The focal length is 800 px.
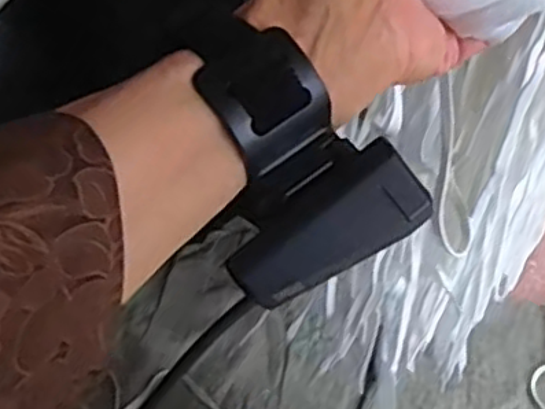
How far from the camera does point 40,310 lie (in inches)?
9.38

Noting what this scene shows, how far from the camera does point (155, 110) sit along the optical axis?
0.26m

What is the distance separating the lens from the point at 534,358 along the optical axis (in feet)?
3.10

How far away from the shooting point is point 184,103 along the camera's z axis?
0.850ft

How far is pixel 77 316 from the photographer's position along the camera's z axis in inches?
9.79

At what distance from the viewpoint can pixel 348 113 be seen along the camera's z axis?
0.959 ft

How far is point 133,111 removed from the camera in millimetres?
254

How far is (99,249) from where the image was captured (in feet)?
0.80

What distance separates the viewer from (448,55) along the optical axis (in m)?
0.34
